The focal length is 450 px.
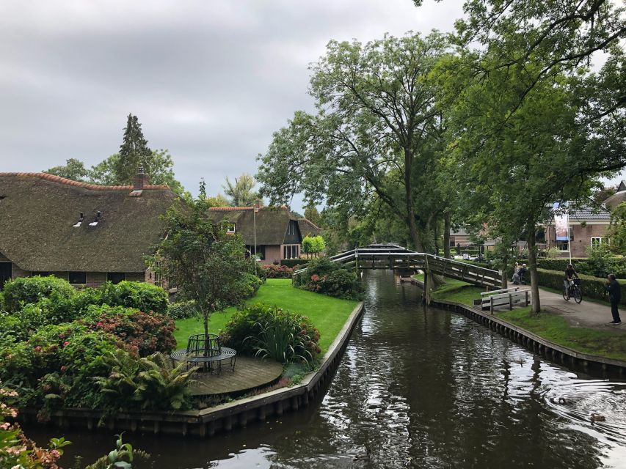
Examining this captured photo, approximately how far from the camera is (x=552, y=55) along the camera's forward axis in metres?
15.5

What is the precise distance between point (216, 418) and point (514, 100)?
47.1 feet

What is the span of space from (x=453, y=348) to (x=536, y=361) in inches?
130

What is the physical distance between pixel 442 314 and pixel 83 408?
71.3ft

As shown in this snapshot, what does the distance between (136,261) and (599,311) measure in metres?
22.2

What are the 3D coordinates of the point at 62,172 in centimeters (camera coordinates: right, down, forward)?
(-4198, -1037, 7531)

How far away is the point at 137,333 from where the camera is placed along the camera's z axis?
516 inches

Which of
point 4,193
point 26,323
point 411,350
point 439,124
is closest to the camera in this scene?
point 26,323

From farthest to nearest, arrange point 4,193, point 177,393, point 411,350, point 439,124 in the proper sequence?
point 439,124 > point 4,193 > point 411,350 > point 177,393

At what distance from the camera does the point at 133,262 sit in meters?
23.0

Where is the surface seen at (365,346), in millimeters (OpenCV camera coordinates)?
(2231, 4792, 19281)

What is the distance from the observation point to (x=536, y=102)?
17.2m

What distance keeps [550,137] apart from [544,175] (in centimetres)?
133

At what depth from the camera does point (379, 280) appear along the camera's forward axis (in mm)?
51281

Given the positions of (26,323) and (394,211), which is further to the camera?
(394,211)

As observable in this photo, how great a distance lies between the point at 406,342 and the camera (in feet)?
64.5

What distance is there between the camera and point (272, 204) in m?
32.4

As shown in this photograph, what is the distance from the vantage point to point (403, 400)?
40.9ft

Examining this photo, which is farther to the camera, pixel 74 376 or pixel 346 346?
pixel 346 346

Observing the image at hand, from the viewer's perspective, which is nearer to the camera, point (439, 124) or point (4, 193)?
point (4, 193)

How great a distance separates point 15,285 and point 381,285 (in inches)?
1316

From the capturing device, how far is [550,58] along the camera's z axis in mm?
15766

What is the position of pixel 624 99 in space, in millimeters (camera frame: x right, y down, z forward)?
(9674, -4210, 14000)
